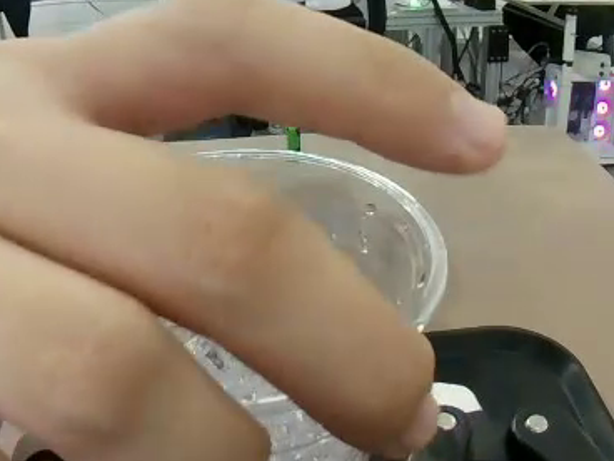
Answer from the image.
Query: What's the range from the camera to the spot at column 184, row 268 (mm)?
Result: Approximately 82 mm
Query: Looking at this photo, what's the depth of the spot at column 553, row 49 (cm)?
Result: Approximately 257.1 cm
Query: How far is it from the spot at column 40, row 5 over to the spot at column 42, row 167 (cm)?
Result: Approximately 393.4 cm
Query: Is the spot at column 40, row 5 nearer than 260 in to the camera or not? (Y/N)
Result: Y
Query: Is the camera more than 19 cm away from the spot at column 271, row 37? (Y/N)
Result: N
